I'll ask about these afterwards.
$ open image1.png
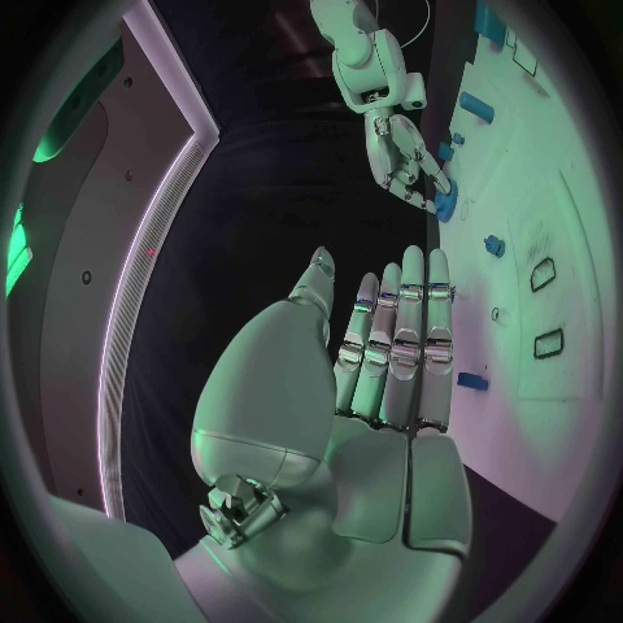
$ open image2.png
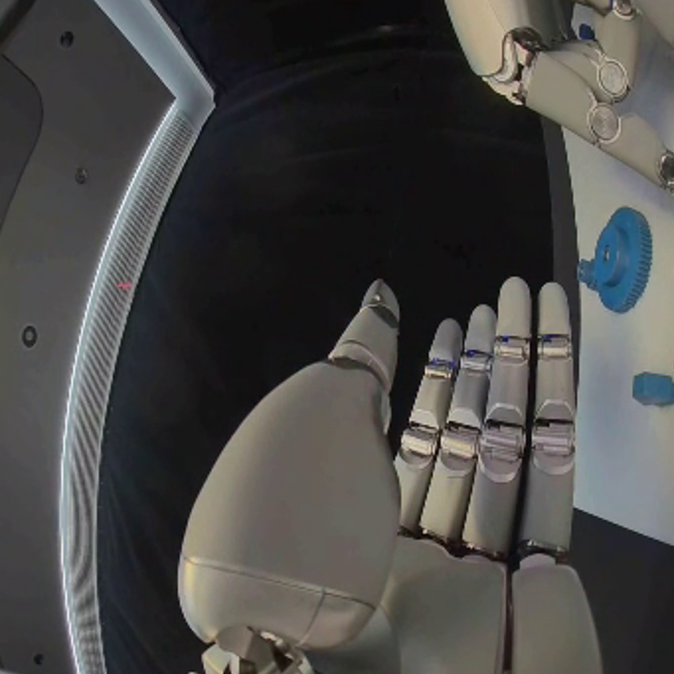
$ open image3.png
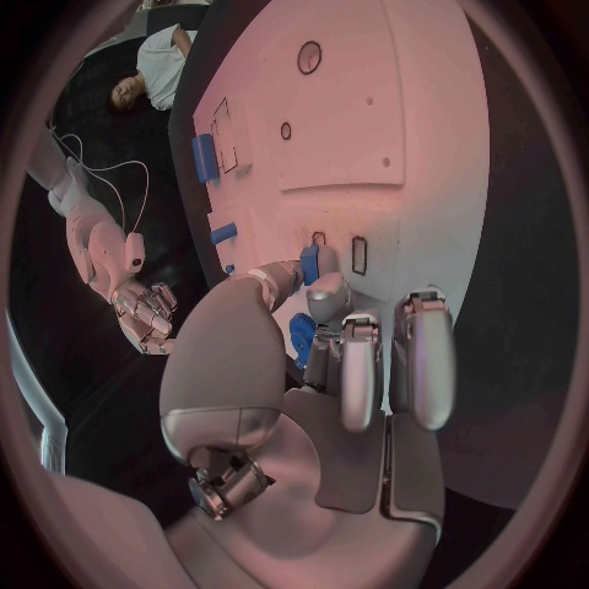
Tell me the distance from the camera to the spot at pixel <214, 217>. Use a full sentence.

By my estimate, the spot at pixel <214, 217> is 11.0 inches from the camera.

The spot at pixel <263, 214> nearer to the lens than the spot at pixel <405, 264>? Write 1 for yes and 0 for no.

0

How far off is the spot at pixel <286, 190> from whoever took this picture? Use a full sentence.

The image puts the spot at pixel <286, 190> at a depth of 5.9 inches.

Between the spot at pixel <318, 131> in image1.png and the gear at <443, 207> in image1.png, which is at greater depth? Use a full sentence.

Measured from the camera, the farther of the spot at pixel <318, 131> in image1.png and the gear at <443, 207> in image1.png is the spot at pixel <318, 131> in image1.png.

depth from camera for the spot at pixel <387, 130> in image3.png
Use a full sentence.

The spot at pixel <387, 130> in image3.png has a depth from the camera of 2.7 inches.

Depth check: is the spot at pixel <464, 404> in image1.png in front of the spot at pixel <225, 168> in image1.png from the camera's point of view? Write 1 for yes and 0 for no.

1

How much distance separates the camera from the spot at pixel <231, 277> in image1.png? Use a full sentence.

The camera sees the spot at pixel <231, 277> in image1.png at a depth of 29.6 inches.

